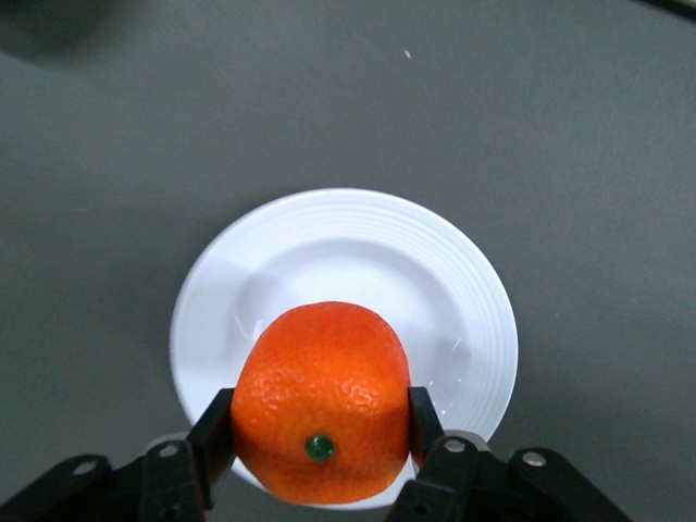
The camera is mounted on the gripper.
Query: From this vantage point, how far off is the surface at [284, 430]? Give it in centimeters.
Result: 12.9 centimeters, roughly.
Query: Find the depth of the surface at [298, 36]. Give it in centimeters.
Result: Close to 26.4 centimeters.
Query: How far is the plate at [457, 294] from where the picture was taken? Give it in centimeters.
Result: Around 27.6 centimeters.
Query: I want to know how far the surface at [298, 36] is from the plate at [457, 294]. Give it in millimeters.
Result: ~193 millimeters
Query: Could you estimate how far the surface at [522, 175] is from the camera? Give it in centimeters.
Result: 27.9 centimeters.
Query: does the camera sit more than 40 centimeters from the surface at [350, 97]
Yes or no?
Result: No
